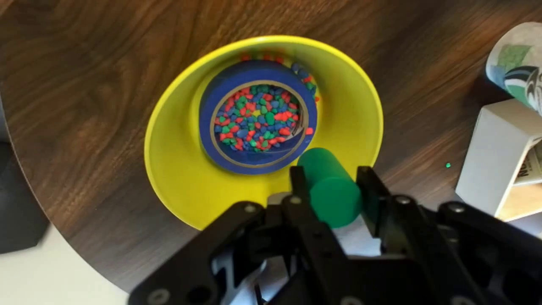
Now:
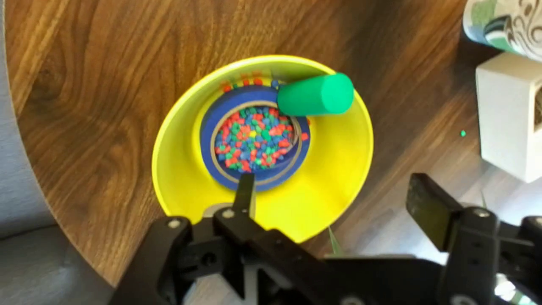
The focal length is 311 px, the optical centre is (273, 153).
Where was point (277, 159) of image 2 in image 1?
[272, 145]
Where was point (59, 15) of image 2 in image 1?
out of view
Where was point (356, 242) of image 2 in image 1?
hidden
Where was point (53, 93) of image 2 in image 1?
[47, 4]
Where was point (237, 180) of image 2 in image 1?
[227, 157]
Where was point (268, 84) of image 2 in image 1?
[288, 65]
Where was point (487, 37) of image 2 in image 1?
[506, 81]
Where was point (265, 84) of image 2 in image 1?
[285, 64]
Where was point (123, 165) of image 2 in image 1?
[107, 108]
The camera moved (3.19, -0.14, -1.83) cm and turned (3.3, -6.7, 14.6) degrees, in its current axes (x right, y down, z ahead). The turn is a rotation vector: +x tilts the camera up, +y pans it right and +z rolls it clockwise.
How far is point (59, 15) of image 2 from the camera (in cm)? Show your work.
Same point in image 1: out of view, so can't triangulate
Depth: about 23.3 cm
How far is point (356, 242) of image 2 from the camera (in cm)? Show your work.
Same point in image 1: hidden, so can't triangulate
Depth: about 45.0 cm
